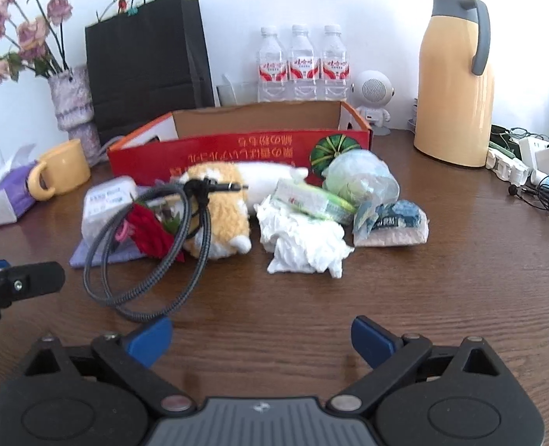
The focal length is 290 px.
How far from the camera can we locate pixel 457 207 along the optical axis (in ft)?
0.95

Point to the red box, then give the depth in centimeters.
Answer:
(238,152), 32.0 centimeters

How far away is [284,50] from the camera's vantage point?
1.691 feet

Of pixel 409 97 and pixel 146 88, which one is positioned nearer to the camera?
pixel 146 88

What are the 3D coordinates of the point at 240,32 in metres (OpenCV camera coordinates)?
(-0.068, -0.419, 0.529)

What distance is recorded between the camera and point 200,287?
0.689ft

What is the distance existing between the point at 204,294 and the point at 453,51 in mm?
475

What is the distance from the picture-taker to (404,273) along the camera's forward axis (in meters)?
0.21

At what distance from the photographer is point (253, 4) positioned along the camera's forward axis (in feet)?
1.61

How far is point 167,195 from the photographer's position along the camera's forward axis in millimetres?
222

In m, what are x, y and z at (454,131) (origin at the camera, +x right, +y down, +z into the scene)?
(0.286, -0.152, 0.382)

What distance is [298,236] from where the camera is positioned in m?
0.21

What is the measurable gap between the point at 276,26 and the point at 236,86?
0.16m

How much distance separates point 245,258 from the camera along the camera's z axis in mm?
236

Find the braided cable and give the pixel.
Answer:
(153, 257)

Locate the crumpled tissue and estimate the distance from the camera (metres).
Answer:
[300, 242], 0.212 metres

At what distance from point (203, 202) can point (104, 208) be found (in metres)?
0.12

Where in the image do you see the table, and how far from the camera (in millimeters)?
[437,281], 198 millimeters

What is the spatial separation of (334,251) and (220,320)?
0.09 meters

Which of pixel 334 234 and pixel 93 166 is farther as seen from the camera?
pixel 93 166

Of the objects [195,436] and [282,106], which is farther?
[282,106]
